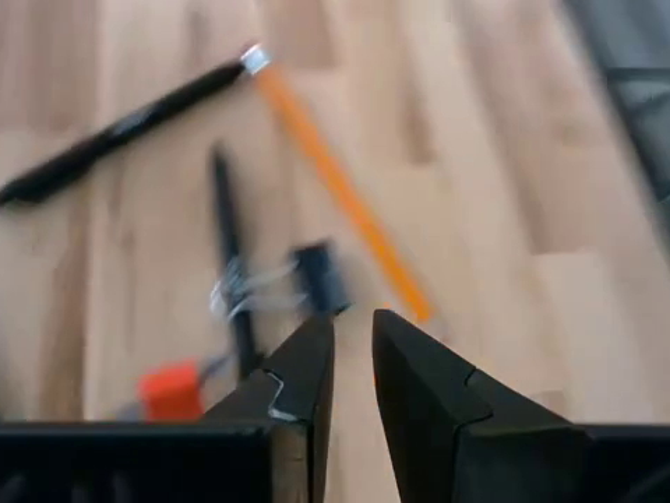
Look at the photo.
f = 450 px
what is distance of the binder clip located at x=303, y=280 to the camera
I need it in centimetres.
20.1 cm

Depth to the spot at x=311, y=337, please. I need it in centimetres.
8.6 cm

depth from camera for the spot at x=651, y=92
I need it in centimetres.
32.5 cm

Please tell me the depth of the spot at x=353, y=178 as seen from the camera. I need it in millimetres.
237 mm

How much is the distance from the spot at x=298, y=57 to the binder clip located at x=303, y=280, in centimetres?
13.7 cm

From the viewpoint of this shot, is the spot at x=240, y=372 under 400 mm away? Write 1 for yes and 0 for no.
1

